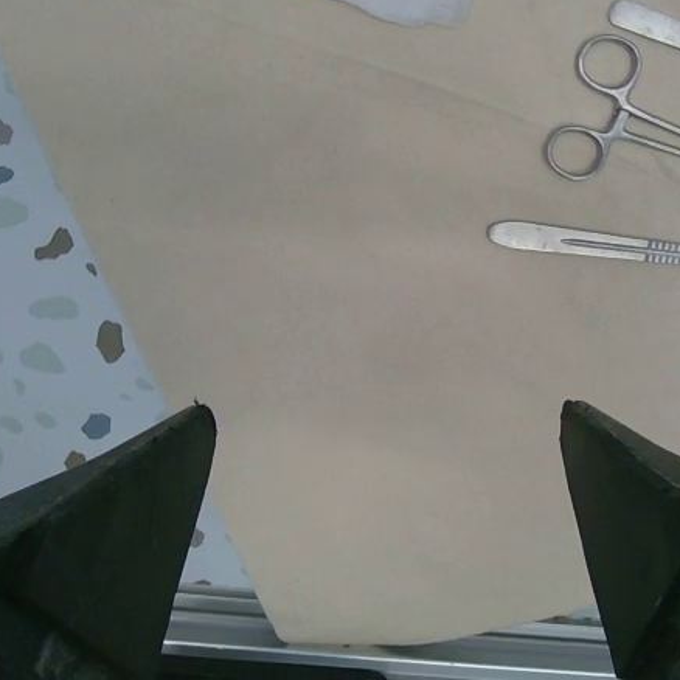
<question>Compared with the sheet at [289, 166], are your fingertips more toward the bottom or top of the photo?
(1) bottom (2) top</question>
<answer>1</answer>
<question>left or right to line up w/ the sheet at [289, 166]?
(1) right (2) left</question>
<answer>2</answer>
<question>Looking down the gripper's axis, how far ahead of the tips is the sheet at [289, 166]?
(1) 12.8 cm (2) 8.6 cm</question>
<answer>1</answer>
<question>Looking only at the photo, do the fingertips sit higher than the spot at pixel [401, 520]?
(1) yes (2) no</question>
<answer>1</answer>
